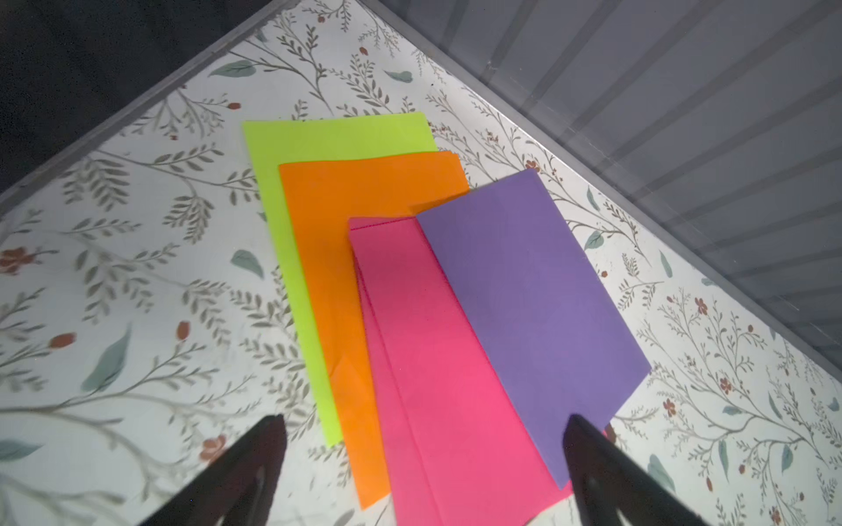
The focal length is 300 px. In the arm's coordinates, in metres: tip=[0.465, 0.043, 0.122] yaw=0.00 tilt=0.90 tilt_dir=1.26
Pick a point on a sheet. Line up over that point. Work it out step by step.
Sheet: at (568, 360)
Going straight down, the gripper lands at: (362, 407)
Offset right in the picture ≈ 0.169 m
Offset up in the picture ≈ 0.030 m
Picture right, in the arm's axes = (cos(yaw), sin(yaw)) = (cos(0.00), sin(0.00)) = (1.000, 0.000)
Picture up, in the arm's axes = (-sin(yaw), cos(yaw)) = (0.000, 1.000)
Move = offset right × picture right + offset up × picture up = 0.169 × (1.000, 0.000) + 0.030 × (0.000, 1.000) = (0.169, 0.030) m
Target = tip + move = (0.465, 0.043) + (0.169, 0.030) = (0.634, 0.073) m
Distance to move = √(0.169² + 0.030²) = 0.172 m
Lined up before moving (within 0.02 m)? 0.172 ≥ 0.02, so no
